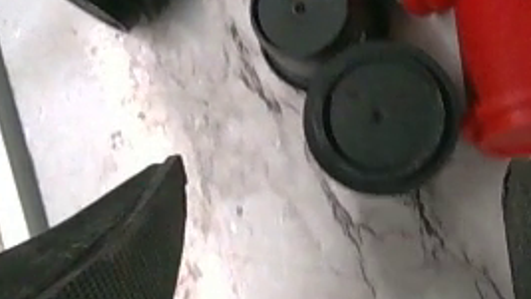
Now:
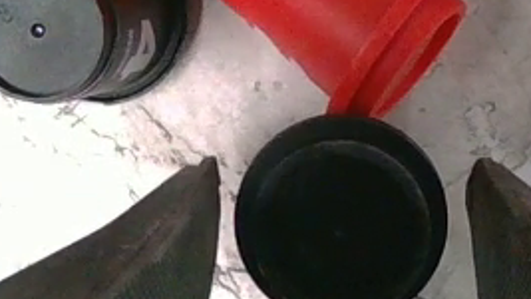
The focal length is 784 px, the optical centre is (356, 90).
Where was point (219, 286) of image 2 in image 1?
[344, 236]
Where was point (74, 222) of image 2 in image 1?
[258, 153]
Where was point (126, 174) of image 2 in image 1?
hidden
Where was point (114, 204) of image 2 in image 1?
[292, 148]
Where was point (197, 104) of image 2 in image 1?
hidden
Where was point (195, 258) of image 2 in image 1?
on the gripper
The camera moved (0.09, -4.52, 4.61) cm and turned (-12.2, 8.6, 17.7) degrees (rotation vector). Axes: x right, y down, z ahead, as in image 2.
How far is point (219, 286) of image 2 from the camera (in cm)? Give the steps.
Same point in image 1: (344, 236)
Lens distortion: small
Corrected for the turn = (344, 236) rotated by (12.2, -8.6, -17.7) degrees = (247, 85)
Shift in y = 85 − 286 = -201 px
Pixels from centre = 85 − 90 = -5 px
Depth = (focal length × move down − pixels from centre × move ahead) / shift = (784 × (-4.52) − (-5) × 4.61) / (-201) = (-3543.68 − (-23.05)) / (-201) = -3520.63 / (-201) = 17.5 cm
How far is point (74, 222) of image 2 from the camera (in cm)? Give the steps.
Same point in image 1: (258, 153)
Lens distortion: small
Corrected for the turn = (258, 153) rotated by (12.2, -8.6, -17.7) degrees = (135, 33)
Shift in y = 33 − 222 = -189 px
Pixels from centre = 33 − 90 = -57 px
Depth = (focal length × move down − pixels from centre × move ahead) / shift = (784 × (-4.52) − (-57) × 4.61) / (-189) = (-3543.68 − (-262.77)) / (-189) = -3280.91 / (-189) = 17.4 cm
